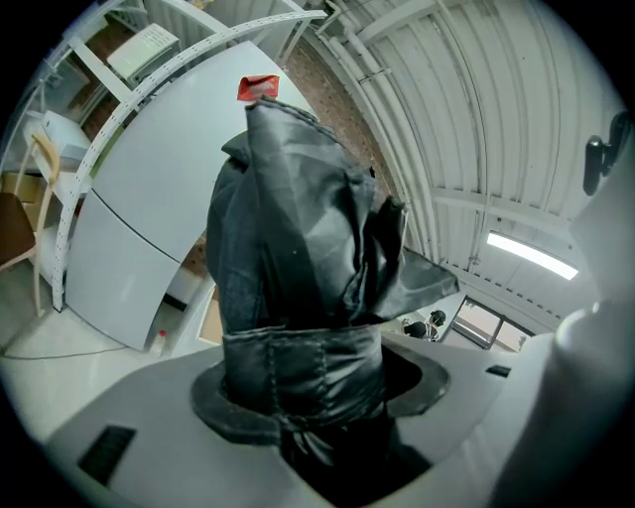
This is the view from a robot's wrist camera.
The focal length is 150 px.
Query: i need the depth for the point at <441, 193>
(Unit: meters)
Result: Approximately 1.581 meters.
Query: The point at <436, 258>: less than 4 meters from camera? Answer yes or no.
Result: Yes.
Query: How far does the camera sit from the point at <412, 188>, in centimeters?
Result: Estimated at 160.6 centimeters.
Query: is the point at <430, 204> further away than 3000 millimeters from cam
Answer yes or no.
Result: No.
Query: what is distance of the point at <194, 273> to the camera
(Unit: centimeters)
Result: Approximately 99.4 centimeters.
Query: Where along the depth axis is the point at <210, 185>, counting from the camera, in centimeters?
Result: The point at <210, 185> sits about 43.6 centimeters away.
